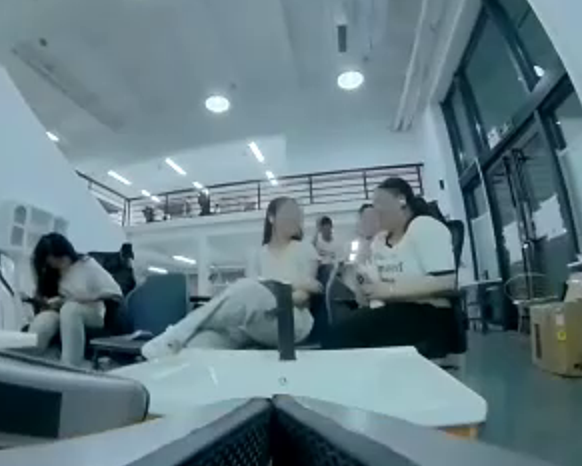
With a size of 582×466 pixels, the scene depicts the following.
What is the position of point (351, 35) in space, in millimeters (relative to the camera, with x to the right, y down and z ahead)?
(1089, -3513, 4769)

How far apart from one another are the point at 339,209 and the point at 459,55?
146.30 inches

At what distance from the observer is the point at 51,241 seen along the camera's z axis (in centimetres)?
144.5

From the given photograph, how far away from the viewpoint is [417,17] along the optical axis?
4252mm

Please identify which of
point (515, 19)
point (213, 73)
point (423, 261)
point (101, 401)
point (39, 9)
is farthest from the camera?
point (213, 73)

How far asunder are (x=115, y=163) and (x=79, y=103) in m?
1.902

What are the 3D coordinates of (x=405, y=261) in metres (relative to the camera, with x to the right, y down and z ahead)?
(0.483, 0.117, 1.230)

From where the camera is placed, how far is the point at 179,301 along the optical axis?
5.342 ft

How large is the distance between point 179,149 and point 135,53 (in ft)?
9.063

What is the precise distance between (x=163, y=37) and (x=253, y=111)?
2.696m

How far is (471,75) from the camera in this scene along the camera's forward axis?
434.8 cm

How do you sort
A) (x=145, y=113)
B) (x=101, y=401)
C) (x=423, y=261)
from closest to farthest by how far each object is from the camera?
(x=101, y=401)
(x=423, y=261)
(x=145, y=113)

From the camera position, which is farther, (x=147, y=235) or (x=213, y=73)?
(x=147, y=235)

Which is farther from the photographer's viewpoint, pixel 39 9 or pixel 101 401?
pixel 39 9

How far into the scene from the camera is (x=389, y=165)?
661.9 centimetres

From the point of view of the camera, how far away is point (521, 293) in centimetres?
341.4

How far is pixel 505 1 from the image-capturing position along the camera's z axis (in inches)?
113.36

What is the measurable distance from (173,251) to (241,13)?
531.8cm

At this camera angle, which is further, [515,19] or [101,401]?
[515,19]

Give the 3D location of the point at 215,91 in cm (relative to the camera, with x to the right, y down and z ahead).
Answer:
(-165.3, -314.8, 617.0)

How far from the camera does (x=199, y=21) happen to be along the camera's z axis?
4469mm

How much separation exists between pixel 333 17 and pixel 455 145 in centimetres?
320.8

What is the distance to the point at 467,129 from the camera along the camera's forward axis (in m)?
4.817
